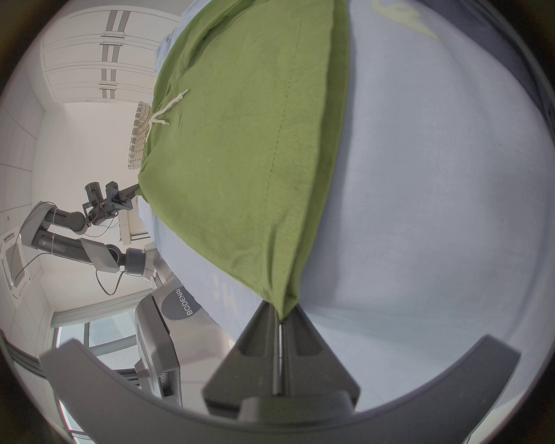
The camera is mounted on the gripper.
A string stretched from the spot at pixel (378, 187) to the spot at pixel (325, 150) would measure 0.029 metres.
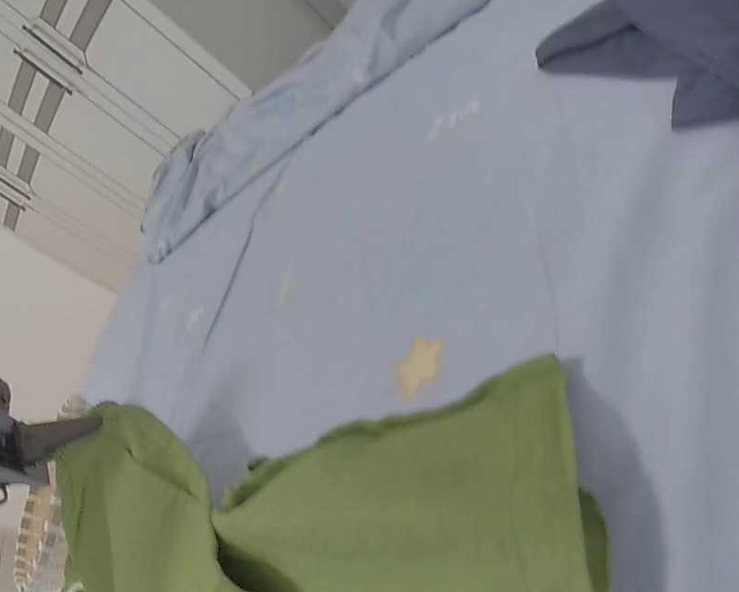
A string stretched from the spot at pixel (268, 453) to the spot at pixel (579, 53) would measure 0.346 metres.
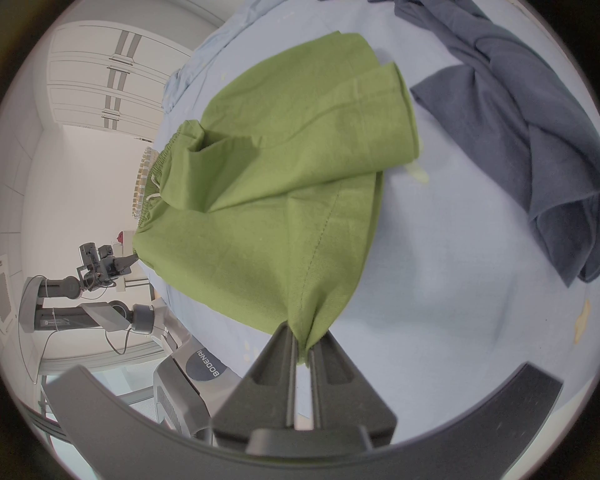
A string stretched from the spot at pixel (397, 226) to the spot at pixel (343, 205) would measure 0.037 metres.
